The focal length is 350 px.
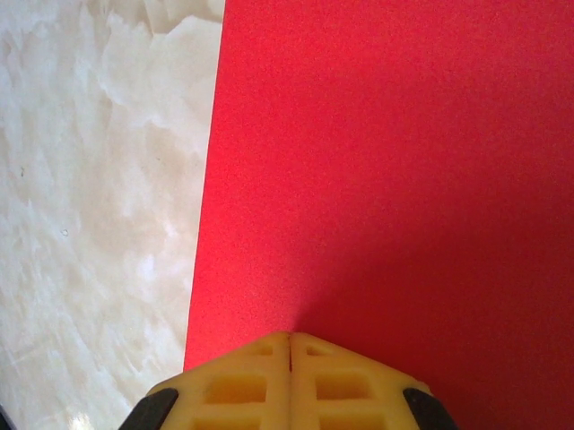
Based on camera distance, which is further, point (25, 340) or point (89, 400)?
point (25, 340)

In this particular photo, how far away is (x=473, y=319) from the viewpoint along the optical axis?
6.7cm

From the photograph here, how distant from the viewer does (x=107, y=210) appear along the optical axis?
0.476 ft

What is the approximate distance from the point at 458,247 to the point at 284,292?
0.147ft

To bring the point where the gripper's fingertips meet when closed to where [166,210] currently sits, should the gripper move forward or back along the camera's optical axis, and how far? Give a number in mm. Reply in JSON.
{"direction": "forward", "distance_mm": 28}

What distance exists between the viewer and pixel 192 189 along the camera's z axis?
112 millimetres

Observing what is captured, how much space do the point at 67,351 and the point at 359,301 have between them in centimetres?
17.9

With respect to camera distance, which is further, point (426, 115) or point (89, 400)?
point (89, 400)

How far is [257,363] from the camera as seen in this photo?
73 mm

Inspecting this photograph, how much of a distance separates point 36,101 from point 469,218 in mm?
203

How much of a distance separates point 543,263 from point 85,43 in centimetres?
16.8

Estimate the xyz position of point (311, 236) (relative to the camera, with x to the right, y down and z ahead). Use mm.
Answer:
(6, 4, 87)

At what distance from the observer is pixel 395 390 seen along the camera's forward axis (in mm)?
63

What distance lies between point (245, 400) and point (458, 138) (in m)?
0.067

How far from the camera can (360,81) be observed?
0.247 ft

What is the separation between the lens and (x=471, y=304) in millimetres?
67

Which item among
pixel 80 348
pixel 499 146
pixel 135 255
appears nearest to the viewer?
pixel 499 146

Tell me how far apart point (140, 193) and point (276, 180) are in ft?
0.210

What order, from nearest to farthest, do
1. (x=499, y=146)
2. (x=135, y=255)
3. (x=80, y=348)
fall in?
(x=499, y=146) < (x=135, y=255) < (x=80, y=348)

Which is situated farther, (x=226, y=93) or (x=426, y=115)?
(x=226, y=93)

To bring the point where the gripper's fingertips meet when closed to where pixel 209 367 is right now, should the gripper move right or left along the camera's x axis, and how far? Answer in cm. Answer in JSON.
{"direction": "left", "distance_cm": 1.7}

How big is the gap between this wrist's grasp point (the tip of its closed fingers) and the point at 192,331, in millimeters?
42

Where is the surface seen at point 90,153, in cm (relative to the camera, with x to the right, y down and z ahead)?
(-8.3, -2.8, 14.8)

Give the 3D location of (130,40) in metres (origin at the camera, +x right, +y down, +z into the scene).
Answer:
(-0.055, -0.063, 0.123)

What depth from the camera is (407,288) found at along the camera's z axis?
0.242 feet

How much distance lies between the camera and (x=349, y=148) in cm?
7.9

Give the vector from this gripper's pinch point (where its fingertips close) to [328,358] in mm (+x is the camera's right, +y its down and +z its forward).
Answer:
(8, -5, -18)
